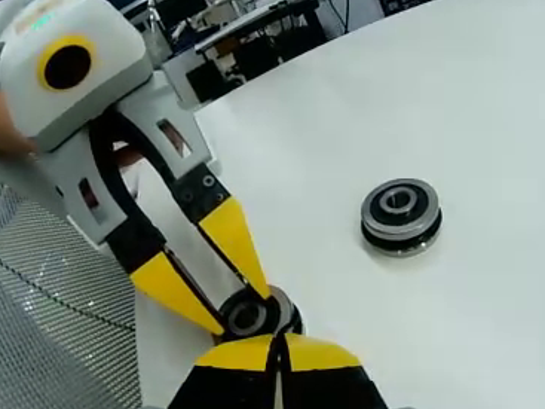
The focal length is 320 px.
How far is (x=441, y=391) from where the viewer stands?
92mm

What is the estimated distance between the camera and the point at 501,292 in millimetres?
108

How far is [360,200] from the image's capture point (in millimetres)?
197

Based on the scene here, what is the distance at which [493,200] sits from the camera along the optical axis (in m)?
0.14

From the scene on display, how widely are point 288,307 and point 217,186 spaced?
0.06 m

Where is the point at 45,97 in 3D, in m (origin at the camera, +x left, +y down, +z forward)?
(0.086, -0.039, 0.092)

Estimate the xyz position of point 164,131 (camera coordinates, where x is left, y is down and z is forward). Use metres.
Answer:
(0.053, -0.035, 0.145)

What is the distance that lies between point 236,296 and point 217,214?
0.04m

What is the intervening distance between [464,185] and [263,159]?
182 millimetres

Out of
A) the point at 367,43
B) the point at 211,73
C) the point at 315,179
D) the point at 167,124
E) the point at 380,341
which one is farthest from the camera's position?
the point at 211,73

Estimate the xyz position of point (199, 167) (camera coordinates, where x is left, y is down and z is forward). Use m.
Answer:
(0.034, -0.017, 0.145)

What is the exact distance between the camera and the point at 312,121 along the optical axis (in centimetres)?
31.6

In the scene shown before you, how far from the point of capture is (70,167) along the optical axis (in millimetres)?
125

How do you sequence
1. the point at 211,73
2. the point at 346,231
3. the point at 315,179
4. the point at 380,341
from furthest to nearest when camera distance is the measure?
the point at 211,73 → the point at 315,179 → the point at 346,231 → the point at 380,341

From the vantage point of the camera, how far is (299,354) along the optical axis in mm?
90

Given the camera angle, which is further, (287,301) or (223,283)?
(223,283)

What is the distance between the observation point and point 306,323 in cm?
14.5

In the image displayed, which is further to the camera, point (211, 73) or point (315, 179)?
point (211, 73)

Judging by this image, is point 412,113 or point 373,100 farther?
point 373,100

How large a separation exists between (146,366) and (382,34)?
1.908ft

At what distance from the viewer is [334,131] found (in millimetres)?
279

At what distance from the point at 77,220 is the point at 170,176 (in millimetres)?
50

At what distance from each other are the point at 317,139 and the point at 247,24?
485mm
